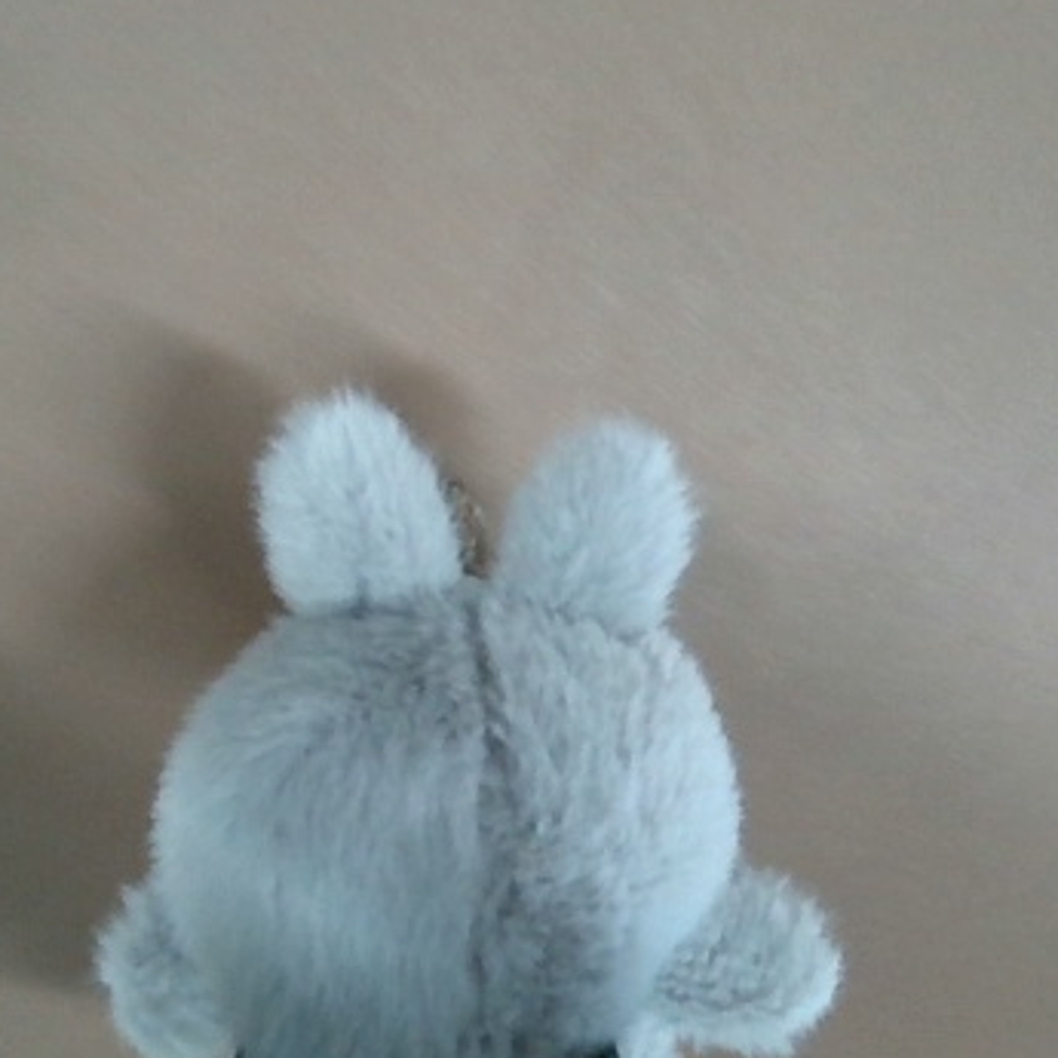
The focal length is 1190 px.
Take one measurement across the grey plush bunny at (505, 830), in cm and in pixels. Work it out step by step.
Real span ~ 7.5 cm
Edge pixels: (97, 962), (733, 758)
Span in the image = sqrt((733 - 97)**2 + (962 - 758)**2) = 668 px
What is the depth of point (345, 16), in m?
0.159
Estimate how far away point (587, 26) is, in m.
0.168
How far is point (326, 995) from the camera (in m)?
0.115
